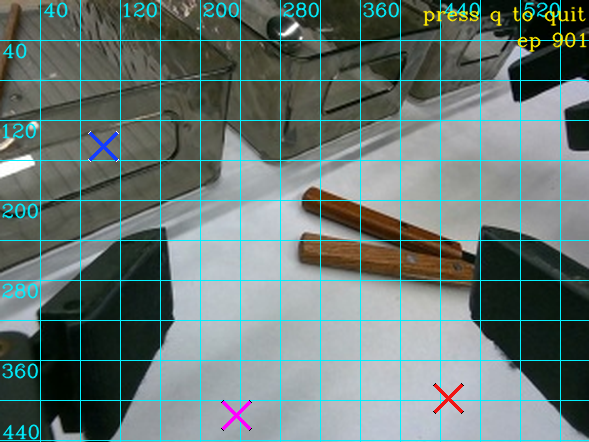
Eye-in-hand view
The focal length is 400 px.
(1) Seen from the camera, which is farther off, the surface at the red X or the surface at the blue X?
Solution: The surface at the blue X
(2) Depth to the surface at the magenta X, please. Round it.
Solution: 16 cm
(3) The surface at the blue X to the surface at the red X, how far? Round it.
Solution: 24 cm
